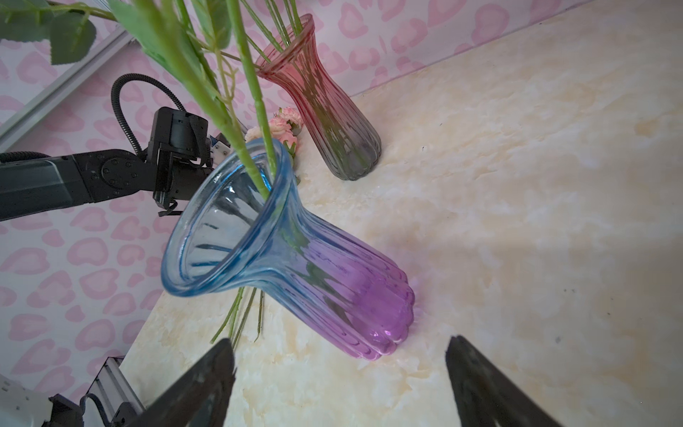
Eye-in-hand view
| farther one between the blue-to-purple vase at x=333, y=288 and the red-to-grey vase at x=333, y=122 | The red-to-grey vase. |
| the spot at pixel x=316, y=404 depth | 0.272m. |
| estimated 3D distance, the blue-to-purple vase at x=333, y=288 to the red-to-grey vase at x=333, y=122 | 0.255m. |
| depth at the spot at pixel x=310, y=214 | 0.175m. |
| 3D distance between the spot at pixel x=316, y=404 and the spot at pixel x=588, y=208 | 0.338m. |
| foreground pick, the spot at pixel x=588, y=208 vs the spot at pixel x=177, y=393 | The spot at pixel x=177, y=393. |
| camera range to the spot at pixel x=456, y=143 | 0.345m. |
